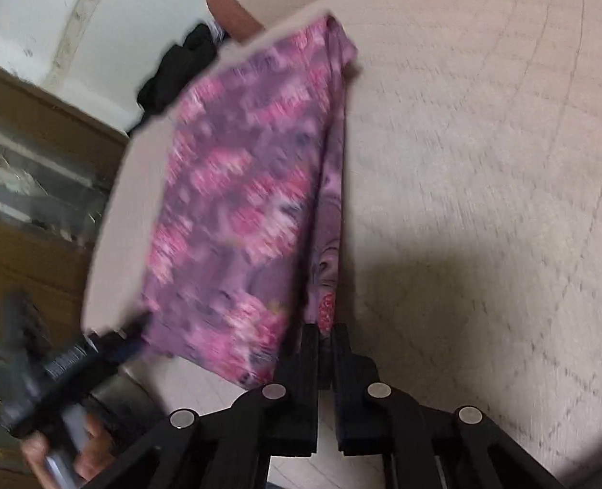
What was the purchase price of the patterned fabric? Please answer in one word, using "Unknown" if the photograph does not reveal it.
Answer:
Unknown
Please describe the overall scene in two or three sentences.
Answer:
A purple fabric with a pink floral pattern lies folded on a pale, quilted surface, and the black jaws of a gripper reach towards its edge. At the left, a hand is partly visible beside another black device, which is near the fabric's corner. A dark, crumpled item rests farther back, near the edge of the quilted surface.
Taking point (198, 453) as the reference, how far behind it is the cloth at (239, 210) in depth? [centimeters] Round it. Spell it out.
Answer:
Thirteen centimetres
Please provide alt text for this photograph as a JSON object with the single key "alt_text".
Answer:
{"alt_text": "A folded purple fabric with pink flowers lies on a pale quilted surface, with black gripper jaws in the foreground."}
